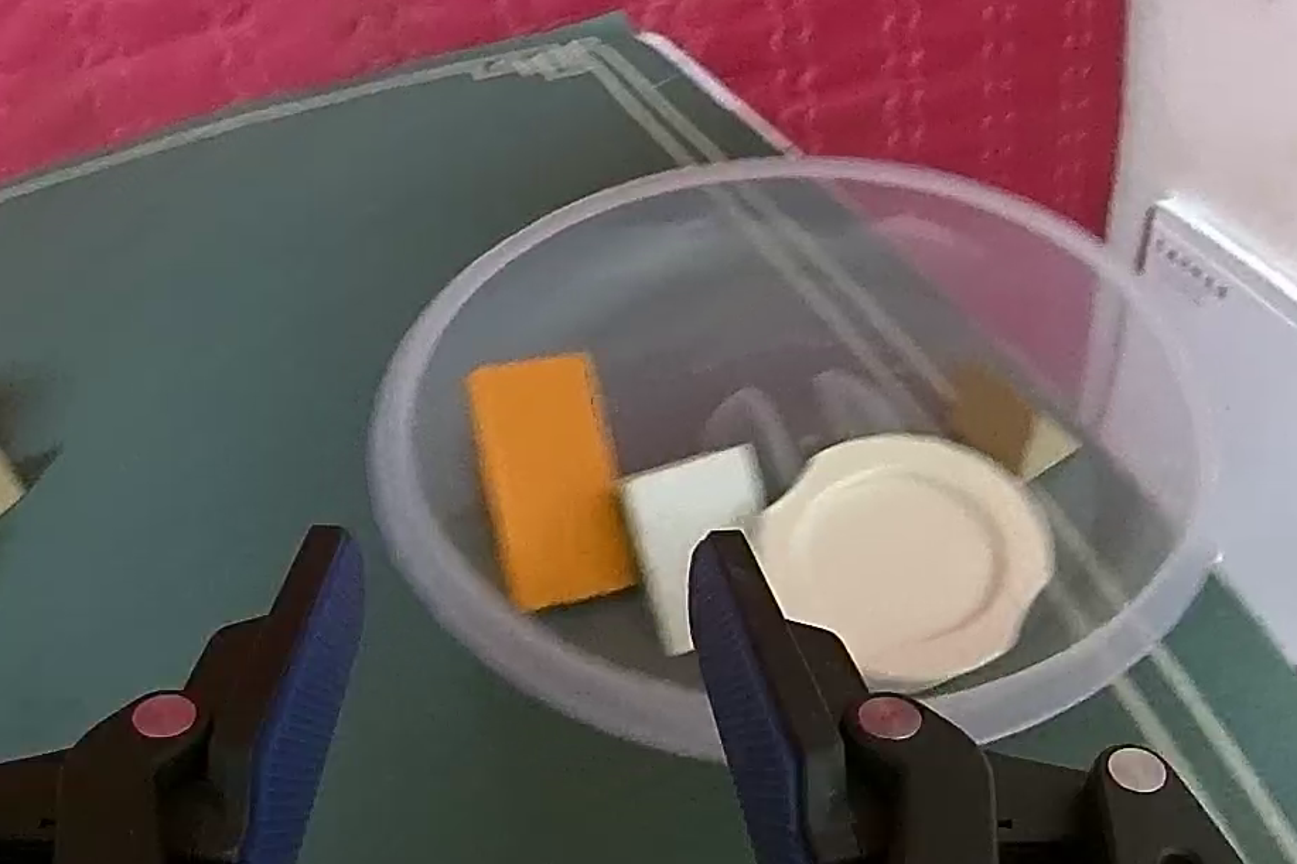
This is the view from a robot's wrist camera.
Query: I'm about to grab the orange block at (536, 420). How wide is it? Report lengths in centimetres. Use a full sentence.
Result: The estimated width of the orange block at (536, 420) is 3.2 centimetres.
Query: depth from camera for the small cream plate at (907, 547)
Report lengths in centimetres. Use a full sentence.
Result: The small cream plate at (907, 547) has a depth from the camera of 17.4 centimetres.
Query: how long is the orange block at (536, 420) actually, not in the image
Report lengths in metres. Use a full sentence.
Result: The real-world length of the orange block at (536, 420) comes to approximately 0.059 metres.
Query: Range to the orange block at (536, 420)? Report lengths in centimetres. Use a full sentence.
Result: The orange block at (536, 420) is at a depth of 20.8 centimetres.
